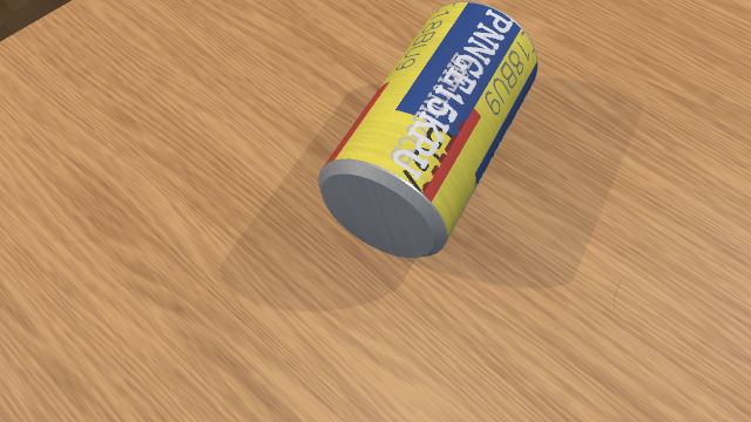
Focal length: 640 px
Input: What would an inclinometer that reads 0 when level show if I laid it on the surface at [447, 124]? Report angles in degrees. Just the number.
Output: 25
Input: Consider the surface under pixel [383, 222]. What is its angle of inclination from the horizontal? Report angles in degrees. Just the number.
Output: 90
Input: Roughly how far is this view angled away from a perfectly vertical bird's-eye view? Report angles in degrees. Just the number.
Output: 33
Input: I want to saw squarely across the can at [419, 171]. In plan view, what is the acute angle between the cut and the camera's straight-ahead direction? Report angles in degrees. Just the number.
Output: 62
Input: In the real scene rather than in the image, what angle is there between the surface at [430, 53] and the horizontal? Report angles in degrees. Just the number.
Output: 21
